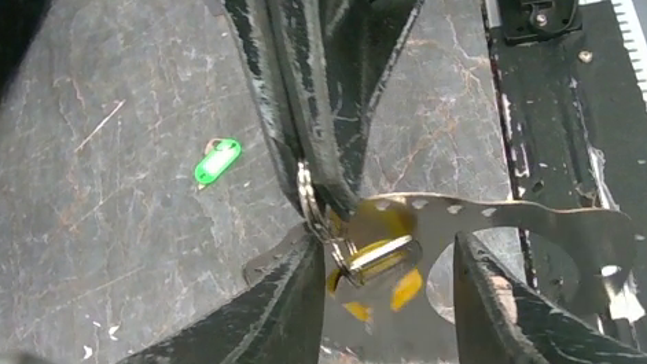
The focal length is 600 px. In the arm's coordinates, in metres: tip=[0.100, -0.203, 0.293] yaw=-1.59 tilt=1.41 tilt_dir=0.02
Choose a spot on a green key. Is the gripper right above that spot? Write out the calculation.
Green key: pixel (216, 160)
Spot straight below the gripper: (386, 246)
Gap right in the image ≈ -0.223 m
Gap up in the image ≈ 0.221 m
Image right, in the arm's axes = (cos(yaw), sin(yaw)) = (cos(-1.59), sin(-1.59)) = (-0.019, -1.000)
Image up, in the arm's axes = (-sin(yaw), cos(yaw)) = (1.000, -0.019)
Move = gap right * image right + gap up * image up = -0.223 * (-0.019, -1.000) + 0.221 * (1.000, -0.019) = (0.225, 0.219) m
New position = tip + move = (0.100, -0.203) + (0.225, 0.219) = (0.325, 0.016) m
Distance to move = sqrt(0.225^2 + 0.219^2) = 0.314 m
Lined up (within 0.02 m)? 0.314 >= 0.02, so no
